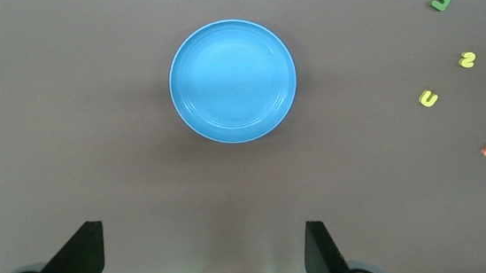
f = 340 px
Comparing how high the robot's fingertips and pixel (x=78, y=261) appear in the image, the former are higher.
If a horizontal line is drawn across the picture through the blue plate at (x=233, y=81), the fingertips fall below it.
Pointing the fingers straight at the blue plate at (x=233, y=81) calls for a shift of 20 millimetres to the right and 55 millimetres up.
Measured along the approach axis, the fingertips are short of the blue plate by 394 millimetres.
